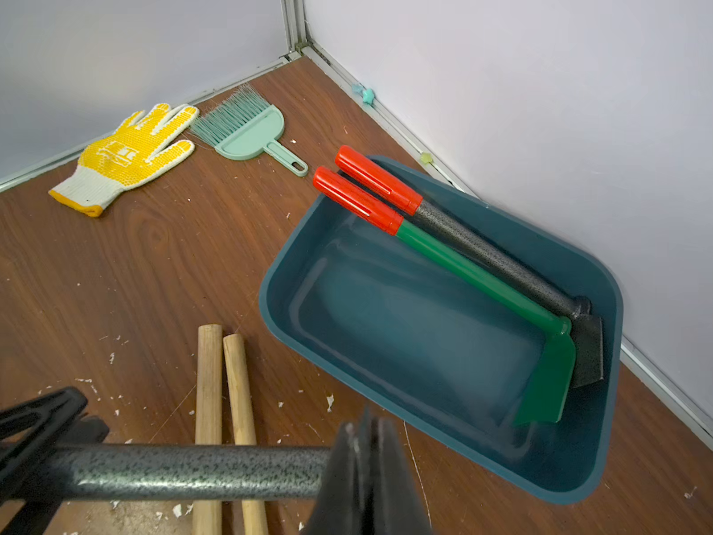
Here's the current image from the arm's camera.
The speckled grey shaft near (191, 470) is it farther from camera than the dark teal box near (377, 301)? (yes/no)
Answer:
No.
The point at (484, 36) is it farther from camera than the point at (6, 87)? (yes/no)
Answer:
No.
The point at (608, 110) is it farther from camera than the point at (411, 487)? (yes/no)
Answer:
Yes.
